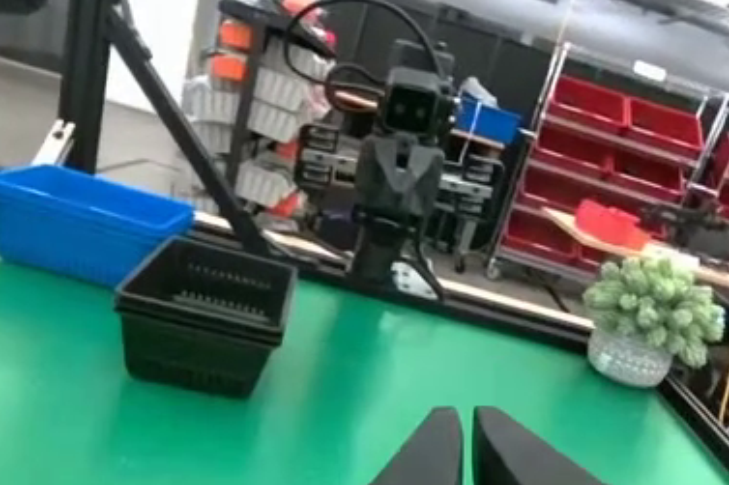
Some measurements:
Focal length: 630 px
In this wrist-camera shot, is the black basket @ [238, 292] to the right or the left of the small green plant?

left

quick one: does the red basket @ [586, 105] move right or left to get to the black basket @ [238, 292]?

left

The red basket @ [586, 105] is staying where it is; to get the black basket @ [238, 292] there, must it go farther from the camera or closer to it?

farther

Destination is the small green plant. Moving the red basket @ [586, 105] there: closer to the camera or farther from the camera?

closer

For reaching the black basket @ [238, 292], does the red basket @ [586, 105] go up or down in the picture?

down

